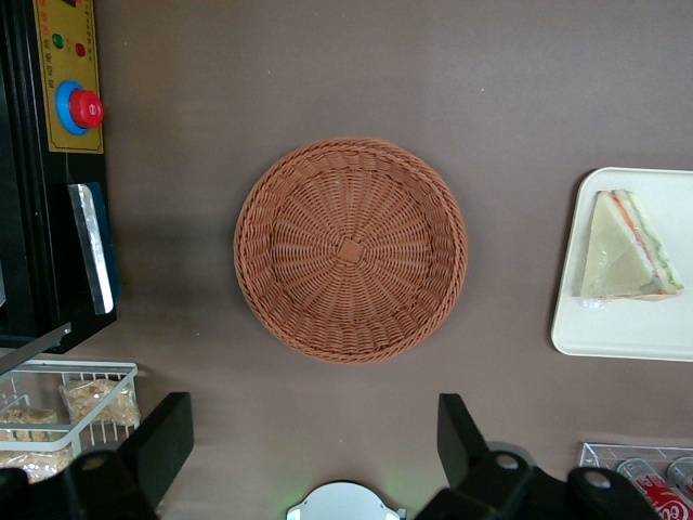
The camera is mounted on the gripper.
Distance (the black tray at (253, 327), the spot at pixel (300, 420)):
No black tray in this image.
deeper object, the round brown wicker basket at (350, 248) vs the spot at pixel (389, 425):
The spot at pixel (389, 425).
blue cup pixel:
Blue cup not found.
